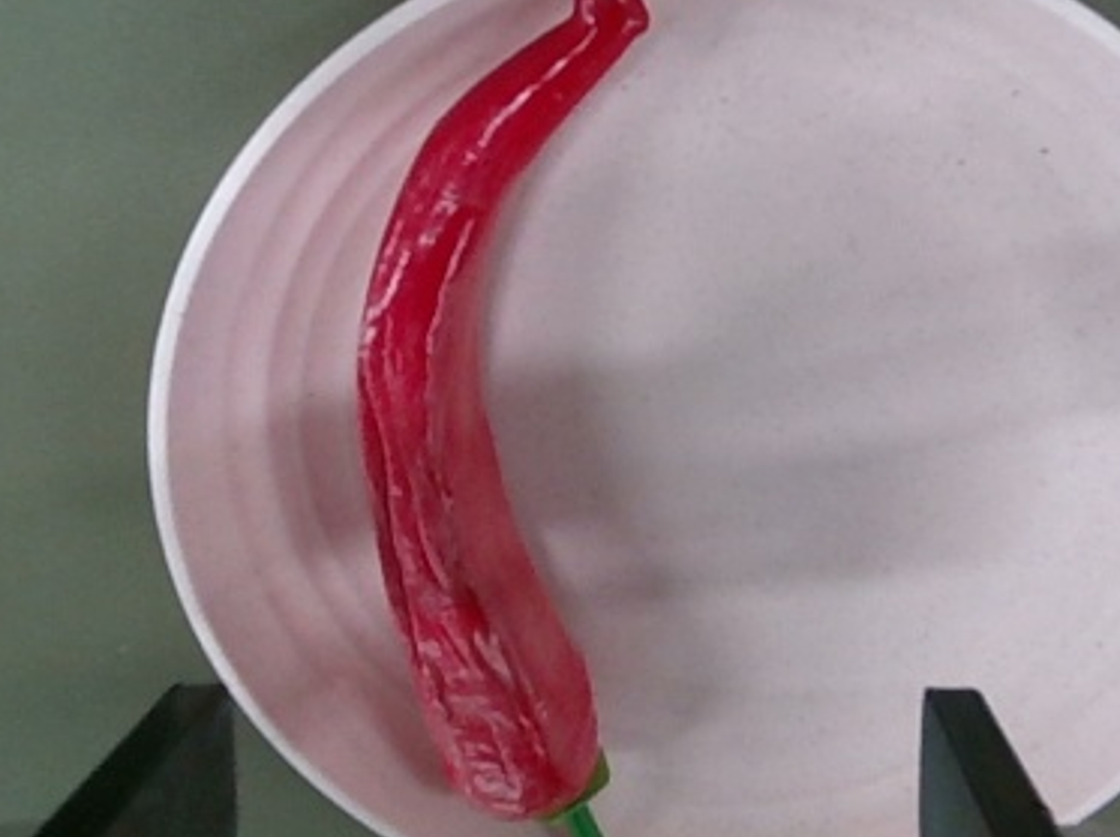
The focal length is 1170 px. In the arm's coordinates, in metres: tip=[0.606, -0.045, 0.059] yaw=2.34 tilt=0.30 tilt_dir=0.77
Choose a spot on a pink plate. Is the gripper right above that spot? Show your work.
Pink plate: at (902, 349)
Going straight down, the gripper lands at: (599, 480)
Error right in the image ≈ 0.056 m
Error up in the image ≈ 0.026 m
Image right, in the arm's axes = (cos(yaw), sin(yaw)) = (cos(2.34), sin(2.34)) = (-0.696, 0.718)
Image up, in the arm's axes = (-sin(yaw), cos(yaw)) = (-0.718, -0.696)
Move = error right × image right + error up × image up = 0.056 × (-0.696, 0.718) + 0.026 × (-0.718, -0.696) = (-0.058, 0.022) m
Target = tip + move = (0.606, -0.045) + (-0.058, 0.022) = (0.548, -0.023) m
Distance to move = √((-0.058)² + 0.022²) = 0.062 m
Lined up (within 0.02 m)? 0.062 ≥ 0.02, so no
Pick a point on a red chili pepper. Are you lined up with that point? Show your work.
Red chili pepper: at (502, 679)
Going straight down, the gripper lands at: (599, 480)
Error right in the image ≈ -0.016 m
Error up in the image ≈ -0.024 m
Image right, in the arm's axes = (cos(yaw), sin(yaw)) = (cos(2.34), sin(2.34)) = (-0.696, 0.718)
Image up, in the arm's axes = (-sin(yaw), cos(yaw)) = (-0.718, -0.696)
Move = error right × image right + error up × image up = -0.016 × (-0.696, 0.718) + (-0.024) × (-0.718, -0.696) = (0.028, 0.005) m
Target = tip + move = (0.606, -0.045) + (0.028, 0.005) = (0.634, -0.040) m
Distance to move = √(0.028² + 0.005²) = 0.028 m
Lined up (within 0.02 m)? 0.028 ≥ 0.02, so no
